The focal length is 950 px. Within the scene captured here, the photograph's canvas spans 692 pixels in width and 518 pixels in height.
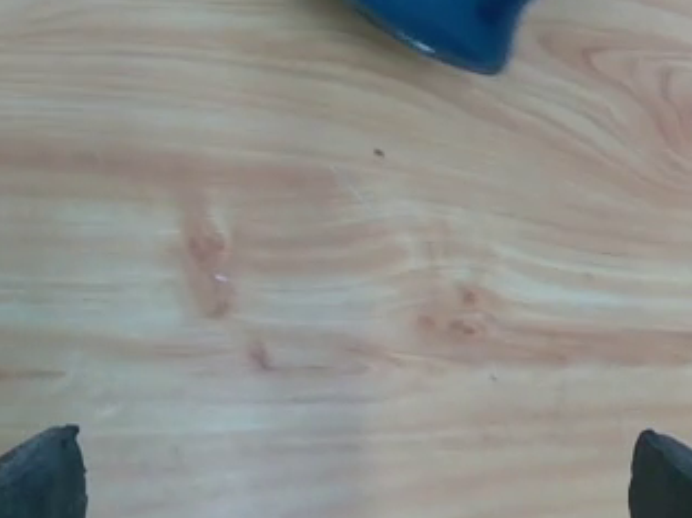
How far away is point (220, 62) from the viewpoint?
0.30 meters

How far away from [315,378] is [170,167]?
3.03 inches

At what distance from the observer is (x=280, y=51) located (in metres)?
0.30

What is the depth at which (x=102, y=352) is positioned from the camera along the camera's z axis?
0.870 feet

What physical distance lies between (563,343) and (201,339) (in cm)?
13.4

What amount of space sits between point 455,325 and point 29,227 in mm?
139

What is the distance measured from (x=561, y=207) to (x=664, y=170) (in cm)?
5.5

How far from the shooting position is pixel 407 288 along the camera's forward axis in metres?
0.31

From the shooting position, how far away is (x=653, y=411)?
352mm

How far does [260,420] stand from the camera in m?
0.28

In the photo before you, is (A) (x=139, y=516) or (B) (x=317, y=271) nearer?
(A) (x=139, y=516)

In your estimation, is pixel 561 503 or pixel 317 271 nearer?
pixel 317 271

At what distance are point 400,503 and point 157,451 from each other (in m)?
0.08

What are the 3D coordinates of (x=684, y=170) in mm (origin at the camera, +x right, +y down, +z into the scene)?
(134, -35, 377)

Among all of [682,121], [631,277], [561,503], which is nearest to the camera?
[561,503]

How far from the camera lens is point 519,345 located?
1.080 ft

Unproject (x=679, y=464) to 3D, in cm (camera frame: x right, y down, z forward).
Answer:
(4.5, 2.8, 12.5)

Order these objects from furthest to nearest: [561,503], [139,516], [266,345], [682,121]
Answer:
[682,121] > [561,503] > [266,345] > [139,516]

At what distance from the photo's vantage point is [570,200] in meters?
0.35

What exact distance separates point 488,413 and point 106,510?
13.1cm

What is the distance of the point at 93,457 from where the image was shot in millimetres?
259

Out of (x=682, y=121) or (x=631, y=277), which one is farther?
(x=682, y=121)

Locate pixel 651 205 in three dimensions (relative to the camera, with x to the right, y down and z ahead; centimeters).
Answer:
(11.8, -2.0, 36.6)
